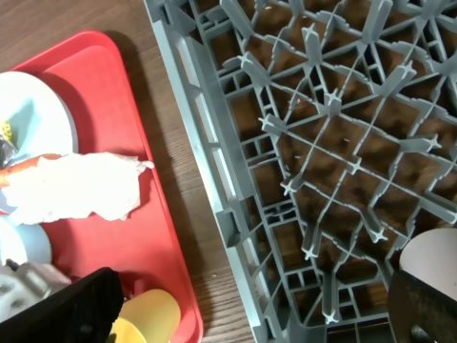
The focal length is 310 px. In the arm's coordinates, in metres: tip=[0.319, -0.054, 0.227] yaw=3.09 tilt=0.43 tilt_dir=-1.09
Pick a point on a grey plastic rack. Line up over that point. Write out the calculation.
Grey plastic rack: at (349, 143)
Spot straight below the gripper: (302, 192)
Gap right in the picture ≈ 0.045 m
Gap up in the picture ≈ 0.051 m
Picture right, in the arm's axes = (cos(yaw), sin(yaw)) = (cos(3.09), sin(3.09)) = (-0.999, 0.052)
Picture up, in the arm's axes = (-sin(yaw), cos(yaw)) = (-0.052, -0.999)
Move = gap right × picture right + gap up × picture up = 0.045 × (-0.999, 0.052) + 0.051 × (-0.052, -0.999) = (-0.048, -0.049) m
Target = tip + move = (0.319, -0.054) + (-0.048, -0.049) = (0.271, -0.103) m
Distance to move = √((-0.048)² + (-0.049)²) = 0.069 m
Lined up before moving (within 0.02 m)? 0.069 ≥ 0.02, so no
